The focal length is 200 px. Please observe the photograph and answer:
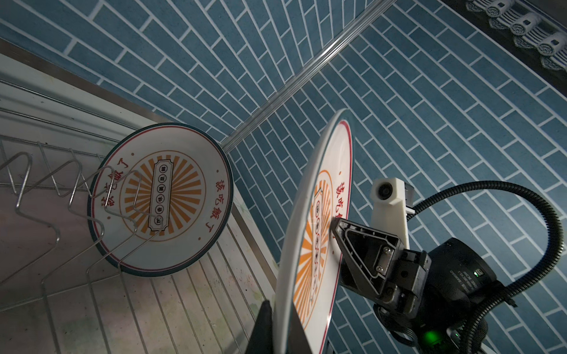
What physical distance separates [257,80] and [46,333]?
2.234ft

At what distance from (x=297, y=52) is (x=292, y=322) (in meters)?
0.747

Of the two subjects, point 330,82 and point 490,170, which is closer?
point 490,170

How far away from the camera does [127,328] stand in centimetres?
22.4

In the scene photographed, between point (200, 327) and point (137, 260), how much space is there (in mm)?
141

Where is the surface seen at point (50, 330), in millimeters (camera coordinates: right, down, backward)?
(-204, 115, -178)

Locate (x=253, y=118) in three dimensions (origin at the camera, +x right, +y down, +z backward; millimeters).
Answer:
(-90, -274, -780)

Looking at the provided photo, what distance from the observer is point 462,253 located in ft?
0.783

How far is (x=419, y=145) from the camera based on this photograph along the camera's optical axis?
0.591 m

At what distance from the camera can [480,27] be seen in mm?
565

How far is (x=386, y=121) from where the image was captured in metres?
0.630

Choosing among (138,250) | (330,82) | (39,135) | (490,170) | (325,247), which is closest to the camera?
(325,247)

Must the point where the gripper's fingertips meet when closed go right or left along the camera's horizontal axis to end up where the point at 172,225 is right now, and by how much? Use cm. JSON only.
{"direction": "left", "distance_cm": 12.8}

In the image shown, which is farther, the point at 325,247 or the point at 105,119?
the point at 105,119

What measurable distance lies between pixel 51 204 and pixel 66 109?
18.3 cm

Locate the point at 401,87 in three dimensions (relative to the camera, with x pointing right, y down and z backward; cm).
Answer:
(39.5, -30.9, -62.1)

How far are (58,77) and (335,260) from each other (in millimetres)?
349

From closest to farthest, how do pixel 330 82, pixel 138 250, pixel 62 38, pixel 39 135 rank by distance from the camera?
pixel 138 250
pixel 39 135
pixel 62 38
pixel 330 82

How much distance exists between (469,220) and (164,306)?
727 mm

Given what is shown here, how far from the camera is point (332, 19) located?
0.616 meters

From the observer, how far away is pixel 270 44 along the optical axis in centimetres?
57.5

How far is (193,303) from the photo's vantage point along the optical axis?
312 mm

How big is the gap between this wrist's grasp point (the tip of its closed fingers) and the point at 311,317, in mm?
90

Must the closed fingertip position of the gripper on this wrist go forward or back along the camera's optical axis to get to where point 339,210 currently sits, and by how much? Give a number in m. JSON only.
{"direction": "forward", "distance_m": 0.115}

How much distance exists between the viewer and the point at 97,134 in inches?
13.49

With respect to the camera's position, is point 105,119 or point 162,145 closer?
point 162,145

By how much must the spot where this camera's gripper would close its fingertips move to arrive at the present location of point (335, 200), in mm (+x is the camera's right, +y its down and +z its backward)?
(58, -45, -94)
